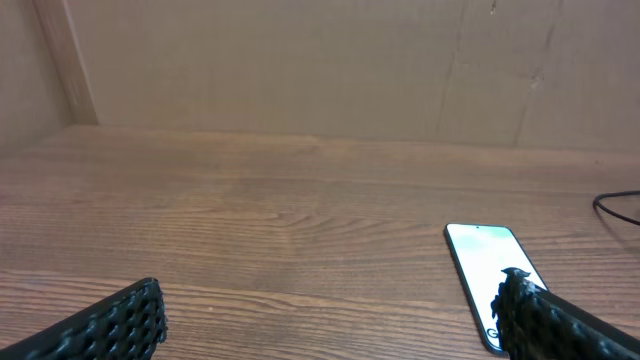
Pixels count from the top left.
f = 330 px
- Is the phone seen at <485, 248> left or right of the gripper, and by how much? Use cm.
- Right: 18 centimeters
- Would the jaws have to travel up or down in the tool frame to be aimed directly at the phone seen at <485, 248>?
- Down
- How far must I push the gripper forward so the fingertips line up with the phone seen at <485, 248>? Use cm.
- 21 centimeters
